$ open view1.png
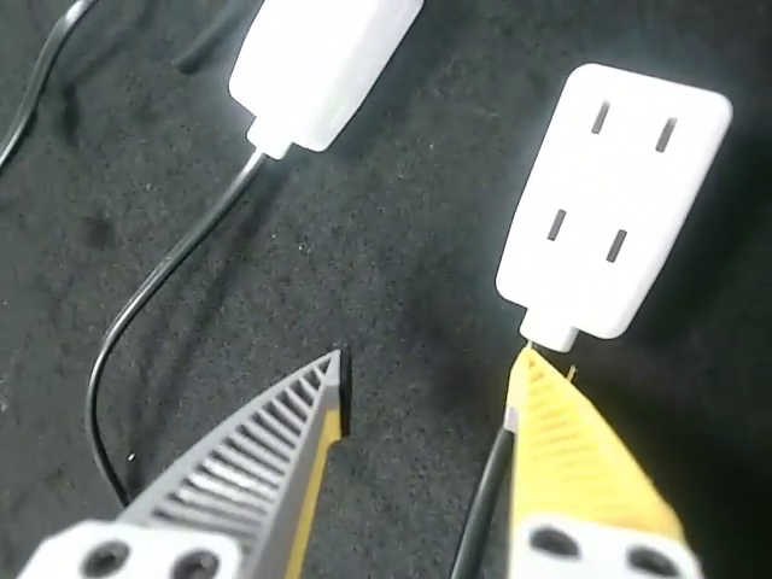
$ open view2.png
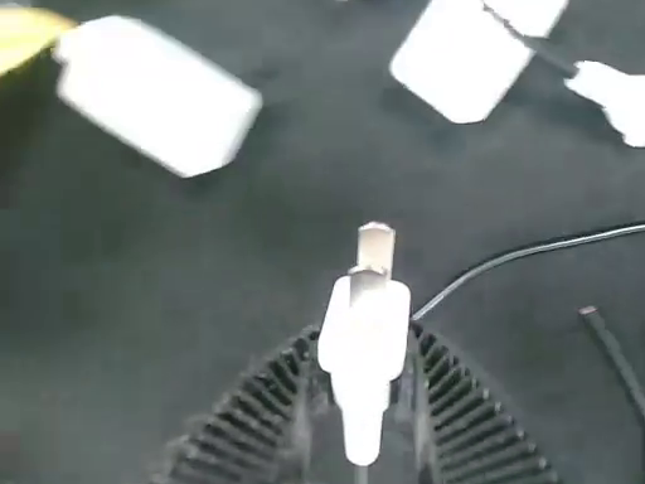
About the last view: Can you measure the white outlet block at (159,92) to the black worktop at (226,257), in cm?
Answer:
6.8 cm
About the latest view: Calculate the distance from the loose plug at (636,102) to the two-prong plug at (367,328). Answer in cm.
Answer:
13.4 cm
